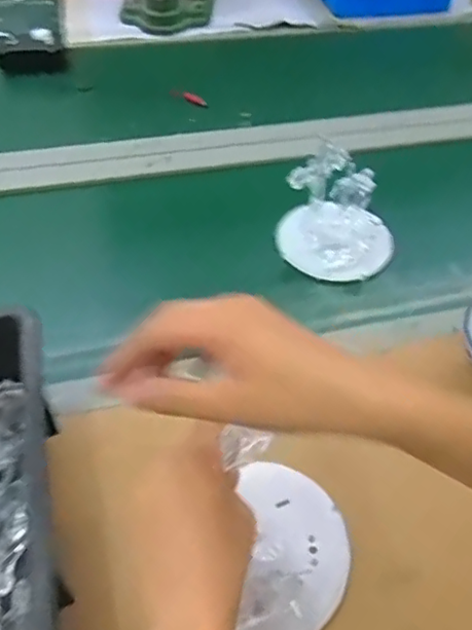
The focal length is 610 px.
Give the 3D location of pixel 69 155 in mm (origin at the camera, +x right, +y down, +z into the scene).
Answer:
(-220, -213, 817)

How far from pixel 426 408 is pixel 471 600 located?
0.23 metres

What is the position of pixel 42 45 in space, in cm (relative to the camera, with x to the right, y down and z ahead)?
(-31.4, -43.8, 98.3)

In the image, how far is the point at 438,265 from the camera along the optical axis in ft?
3.60

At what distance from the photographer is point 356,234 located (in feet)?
2.21

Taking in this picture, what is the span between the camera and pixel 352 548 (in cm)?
46.4

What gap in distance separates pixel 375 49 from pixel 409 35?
0.07 m

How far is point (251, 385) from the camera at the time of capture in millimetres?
301

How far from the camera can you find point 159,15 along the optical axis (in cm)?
107.5

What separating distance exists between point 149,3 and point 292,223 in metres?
0.63

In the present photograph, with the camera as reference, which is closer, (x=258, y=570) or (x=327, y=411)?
(x=327, y=411)

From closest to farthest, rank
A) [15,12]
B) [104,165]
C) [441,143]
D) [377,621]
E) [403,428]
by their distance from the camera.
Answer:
[403,428] → [377,621] → [104,165] → [441,143] → [15,12]

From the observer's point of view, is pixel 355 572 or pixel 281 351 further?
pixel 355 572

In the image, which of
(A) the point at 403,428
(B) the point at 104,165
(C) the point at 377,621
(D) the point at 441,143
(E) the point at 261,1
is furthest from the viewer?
(E) the point at 261,1

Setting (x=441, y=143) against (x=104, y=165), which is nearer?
(x=104, y=165)

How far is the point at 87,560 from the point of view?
477 millimetres

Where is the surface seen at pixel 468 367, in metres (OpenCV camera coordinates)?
(0.218, 0.049, 0.568)

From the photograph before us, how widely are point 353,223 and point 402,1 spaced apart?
724 millimetres

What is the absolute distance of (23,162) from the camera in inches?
31.80

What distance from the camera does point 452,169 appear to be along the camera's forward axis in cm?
95.6

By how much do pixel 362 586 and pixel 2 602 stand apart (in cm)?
24.0

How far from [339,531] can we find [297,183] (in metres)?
0.36

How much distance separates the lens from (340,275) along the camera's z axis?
0.66m
